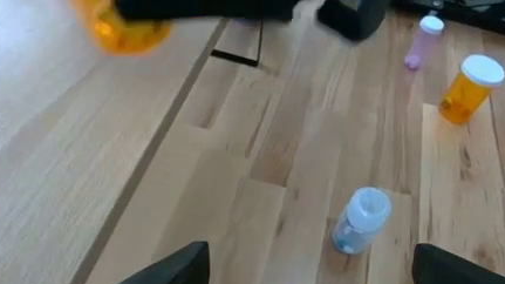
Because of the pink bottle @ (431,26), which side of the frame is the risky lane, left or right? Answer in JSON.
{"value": "right"}
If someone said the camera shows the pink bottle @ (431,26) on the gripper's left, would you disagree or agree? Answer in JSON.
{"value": "disagree"}
